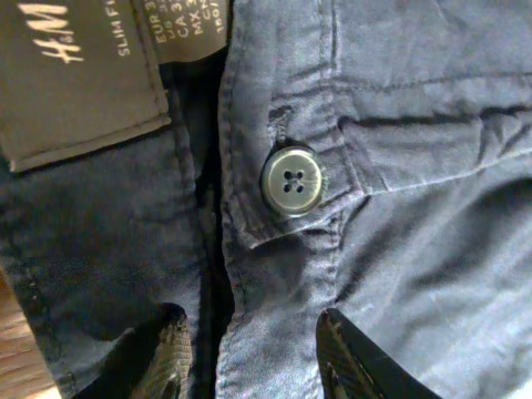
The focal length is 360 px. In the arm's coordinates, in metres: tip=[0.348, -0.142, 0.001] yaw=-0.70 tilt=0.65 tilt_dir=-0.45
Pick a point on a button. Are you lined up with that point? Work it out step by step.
Button: pixel (303, 177)
Spot straight below the gripper: (231, 311)
Offset right in the picture ≈ 0.022 m
Offset up in the picture ≈ 0.036 m
Picture right, in the arm's axes = (cos(yaw), sin(yaw)) = (cos(-0.70), sin(-0.70)) = (0.765, -0.644)
Picture up, in the arm's axes = (-sin(yaw), cos(yaw)) = (0.644, 0.765)
Move = offset right × picture right + offset up × picture up = 0.022 × (0.765, -0.644) + 0.036 × (0.644, 0.765) = (0.040, 0.013) m
Target = tip + move = (0.348, -0.142) + (0.040, 0.013) = (0.388, -0.129) m
Length of the move = √(0.040² + 0.013²) = 0.042 m
Lined up (within 0.02 m)? 0.042 ≥ 0.02, so no
